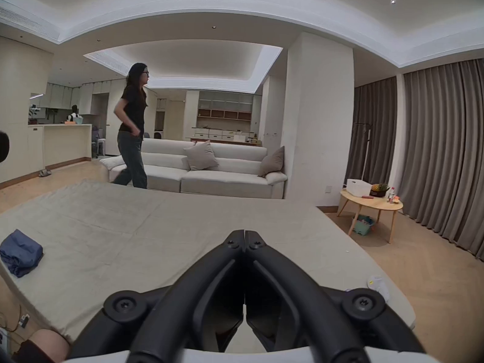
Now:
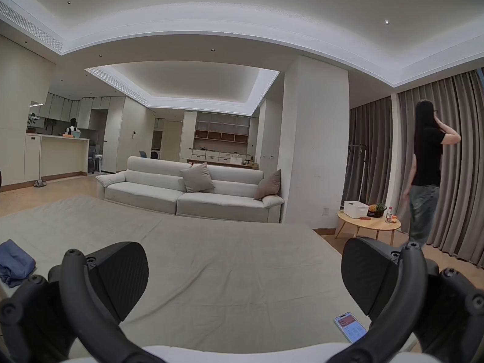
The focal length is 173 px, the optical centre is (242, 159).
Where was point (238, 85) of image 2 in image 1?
[240, 63]
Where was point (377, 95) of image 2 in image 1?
[382, 74]
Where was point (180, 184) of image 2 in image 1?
[184, 162]
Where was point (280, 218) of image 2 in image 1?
[284, 194]
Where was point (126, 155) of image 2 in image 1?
hidden
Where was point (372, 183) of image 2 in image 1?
[375, 163]
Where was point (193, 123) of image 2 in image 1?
[195, 102]
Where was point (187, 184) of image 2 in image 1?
[191, 162]
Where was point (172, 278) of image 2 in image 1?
[177, 254]
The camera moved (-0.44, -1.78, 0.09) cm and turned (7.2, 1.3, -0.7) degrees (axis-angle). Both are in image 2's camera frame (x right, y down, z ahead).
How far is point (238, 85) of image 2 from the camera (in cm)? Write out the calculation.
In image 1: (240, 63)
Lens distortion: too large to triangulate
Depth by eye ~ 415.5 cm
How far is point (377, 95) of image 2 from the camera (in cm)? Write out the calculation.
In image 1: (382, 74)
Lens distortion: too large to triangulate
Depth by eye ~ 250.3 cm
